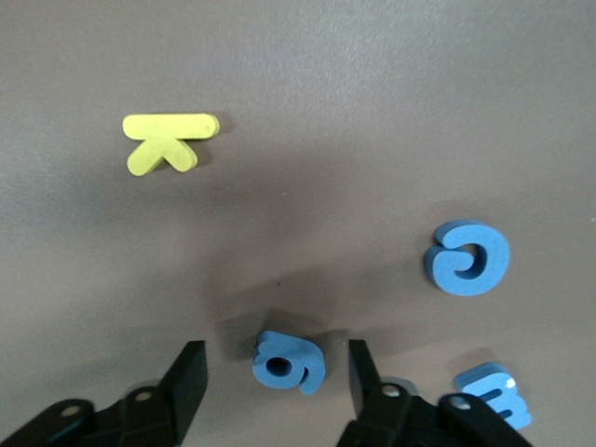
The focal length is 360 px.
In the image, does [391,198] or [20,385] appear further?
[20,385]

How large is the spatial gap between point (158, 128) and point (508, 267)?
0.504 feet

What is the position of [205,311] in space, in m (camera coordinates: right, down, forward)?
(-0.042, 0.038, 0.159)

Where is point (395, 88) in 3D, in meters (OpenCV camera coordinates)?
(0.036, -0.051, 0.134)

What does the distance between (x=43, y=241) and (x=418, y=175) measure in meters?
0.157

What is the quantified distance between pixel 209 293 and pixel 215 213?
0.119 feet

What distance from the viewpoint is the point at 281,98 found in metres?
0.134

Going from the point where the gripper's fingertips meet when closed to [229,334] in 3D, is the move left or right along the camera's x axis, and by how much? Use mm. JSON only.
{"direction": "left", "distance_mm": 21}

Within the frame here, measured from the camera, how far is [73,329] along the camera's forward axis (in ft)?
0.527

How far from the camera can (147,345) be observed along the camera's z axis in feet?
0.536

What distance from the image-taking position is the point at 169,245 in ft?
0.493

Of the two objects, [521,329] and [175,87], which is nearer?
[175,87]

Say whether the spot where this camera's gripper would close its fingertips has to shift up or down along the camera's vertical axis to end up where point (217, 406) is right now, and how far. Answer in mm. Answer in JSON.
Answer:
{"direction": "down", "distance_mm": 28}

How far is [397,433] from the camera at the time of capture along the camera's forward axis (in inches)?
3.42

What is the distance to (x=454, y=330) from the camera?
0.164 m

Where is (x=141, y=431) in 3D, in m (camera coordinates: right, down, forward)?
(-0.040, 0.051, 0.089)

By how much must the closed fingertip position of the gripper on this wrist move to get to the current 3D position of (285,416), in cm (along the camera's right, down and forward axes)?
(0.4, 3.5, 1.3)

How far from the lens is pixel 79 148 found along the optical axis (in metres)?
0.139

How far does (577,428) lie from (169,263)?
216 mm

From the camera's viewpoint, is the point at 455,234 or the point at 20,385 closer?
the point at 455,234

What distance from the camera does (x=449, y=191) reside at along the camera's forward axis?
14.5 cm

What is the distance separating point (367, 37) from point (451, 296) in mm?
112

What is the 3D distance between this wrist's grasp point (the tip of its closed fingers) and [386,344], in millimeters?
51

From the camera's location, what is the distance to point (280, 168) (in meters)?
0.142

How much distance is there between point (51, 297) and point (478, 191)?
7.36 inches
